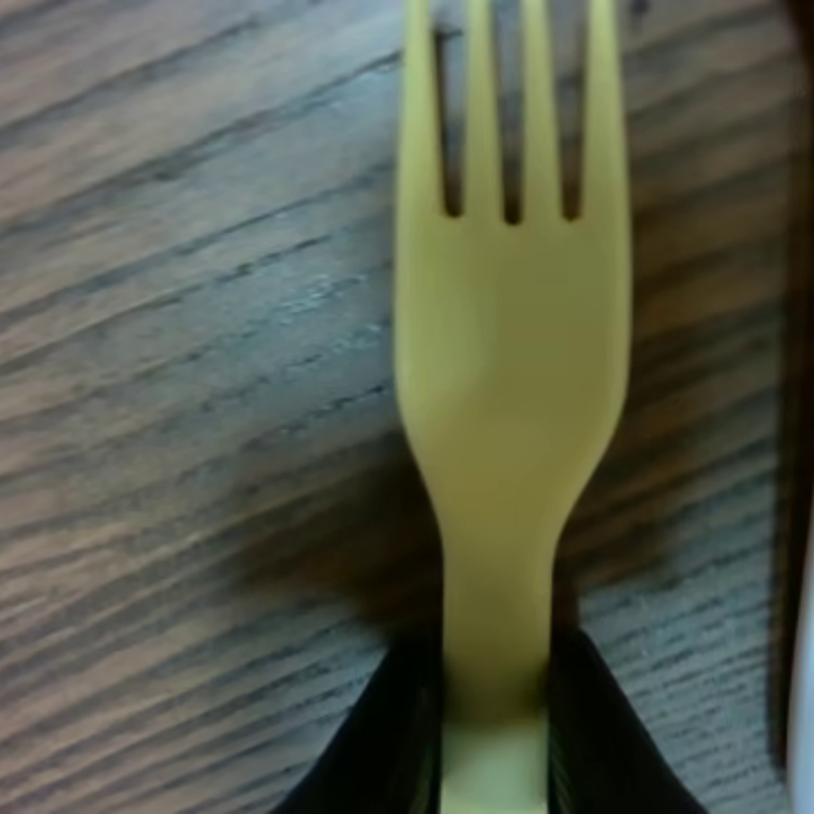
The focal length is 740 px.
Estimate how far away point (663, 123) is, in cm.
7.9
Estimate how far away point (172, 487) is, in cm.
9.1
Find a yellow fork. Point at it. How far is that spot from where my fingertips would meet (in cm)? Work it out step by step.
Where the fingertips would meet: at (489, 673), depth ≈ 9.5 cm
Yellow fork: at (514, 290), depth ≈ 8.1 cm
Forward = object depth - fingertip depth = 8.1 - 9.5 = -1.4 cm
Right of the fingertips ≈ 0.3 cm
Down from the fingertips ≈ -4.7 cm
Straight-line distance = √(forward² + right² + down²) = √((-1.4)² + 0.3² + (-4.7)²) = 4.9 cm
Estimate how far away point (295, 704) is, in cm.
10.0
